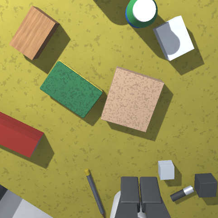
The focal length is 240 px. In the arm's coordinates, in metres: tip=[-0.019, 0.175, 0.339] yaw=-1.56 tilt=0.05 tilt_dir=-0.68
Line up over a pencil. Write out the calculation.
Pencil: at (94, 191)
Going straight down, the gripper lands at: (123, 84)
Offset right in the image ≈ -0.057 m
Offset up in the image ≈ -0.231 m
Image right, in the arm's axes = (cos(yaw), sin(yaw)) = (cos(-1.56), sin(-1.56)) = (0.011, -1.000)
Image up, in the arm's axes = (-sin(yaw), cos(yaw)) = (1.000, 0.011)
Move = offset right × image right + offset up × image up = -0.057 × (0.011, -1.000) + (-0.231) × (1.000, 0.011) = (-0.232, 0.054) m
New position = tip + move = (-0.019, 0.175) + (-0.232, 0.054) = (-0.251, 0.229) m
Length of the move = √((-0.232)² + 0.054²) = 0.238 m
Lined up before moving (within 0.02 m)? 0.238 ≥ 0.02, so no
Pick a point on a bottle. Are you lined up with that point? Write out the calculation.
Bottle: at (141, 13)
Going straight down, the gripper lands at: (123, 84)
Offset right in the image ≈ 0.022 m
Offset up in the image ≈ 0.109 m
Image right, in the arm's axes = (cos(yaw), sin(yaw)) = (cos(-1.56), sin(-1.56)) = (0.011, -1.000)
Image up, in the arm's axes = (-sin(yaw), cos(yaw)) = (1.000, 0.011)
Move = offset right × image right + offset up × image up = 0.022 × (0.011, -1.000) + 0.109 × (1.000, 0.011) = (0.109, -0.021) m
New position = tip + move = (-0.019, 0.175) + (0.109, -0.021) = (0.090, 0.154) m
Length of the move = √(0.109² + (-0.021)²) = 0.111 m
Lined up (within 0.02 m)? 0.111 ≥ 0.02, so no
